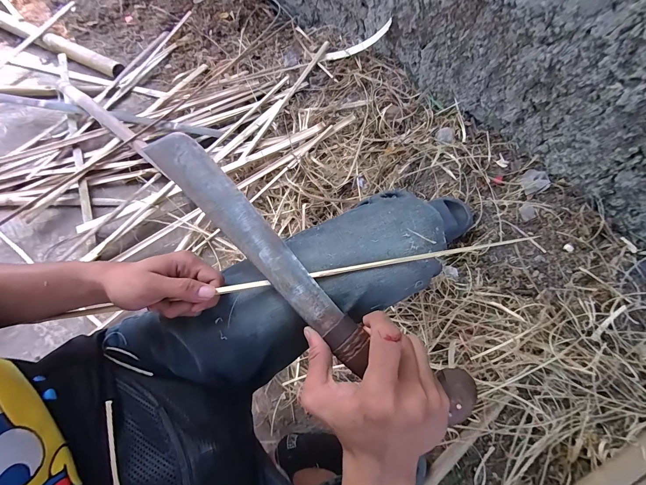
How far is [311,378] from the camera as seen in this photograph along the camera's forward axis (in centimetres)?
25.5

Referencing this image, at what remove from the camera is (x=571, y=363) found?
649 mm

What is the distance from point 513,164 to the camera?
0.858 metres

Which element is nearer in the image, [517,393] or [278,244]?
[278,244]

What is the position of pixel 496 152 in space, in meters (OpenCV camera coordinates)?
(0.512, -0.265, 0.883)

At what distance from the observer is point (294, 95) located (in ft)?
3.367

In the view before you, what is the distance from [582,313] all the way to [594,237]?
203 millimetres

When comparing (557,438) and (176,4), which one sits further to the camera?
(176,4)

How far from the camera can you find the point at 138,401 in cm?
33.3

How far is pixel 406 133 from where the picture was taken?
95.5 cm

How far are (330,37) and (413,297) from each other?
975mm

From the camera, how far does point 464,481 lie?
66.0 cm

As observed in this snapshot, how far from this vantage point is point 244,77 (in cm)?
109.1

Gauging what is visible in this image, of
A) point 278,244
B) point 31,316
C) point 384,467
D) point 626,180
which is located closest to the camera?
point 384,467

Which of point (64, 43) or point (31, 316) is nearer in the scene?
point (31, 316)

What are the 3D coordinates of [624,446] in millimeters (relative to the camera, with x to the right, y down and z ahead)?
(644, 436, 640)

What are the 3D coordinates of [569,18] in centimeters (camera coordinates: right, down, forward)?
(51.2, -46.5, 62.2)

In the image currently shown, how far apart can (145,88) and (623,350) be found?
65.47 inches

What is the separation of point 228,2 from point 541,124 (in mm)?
1249

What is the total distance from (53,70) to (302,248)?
1.589 metres

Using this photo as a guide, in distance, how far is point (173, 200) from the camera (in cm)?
91.9

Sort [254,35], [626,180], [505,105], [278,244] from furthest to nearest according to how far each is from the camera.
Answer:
[254,35] → [505,105] → [626,180] → [278,244]

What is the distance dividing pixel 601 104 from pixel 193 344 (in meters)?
0.927
